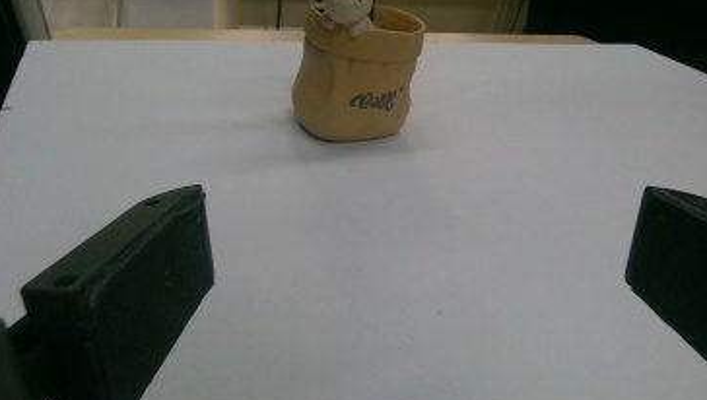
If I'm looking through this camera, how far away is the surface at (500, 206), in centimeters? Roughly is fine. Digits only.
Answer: 26
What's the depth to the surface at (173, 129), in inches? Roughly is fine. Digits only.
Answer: 11
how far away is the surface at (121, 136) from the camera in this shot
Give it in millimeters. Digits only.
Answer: 265
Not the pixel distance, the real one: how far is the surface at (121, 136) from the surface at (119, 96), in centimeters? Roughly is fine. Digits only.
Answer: 6
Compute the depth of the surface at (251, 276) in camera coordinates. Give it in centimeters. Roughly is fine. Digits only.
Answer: 19
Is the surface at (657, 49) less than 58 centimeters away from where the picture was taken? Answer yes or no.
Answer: no
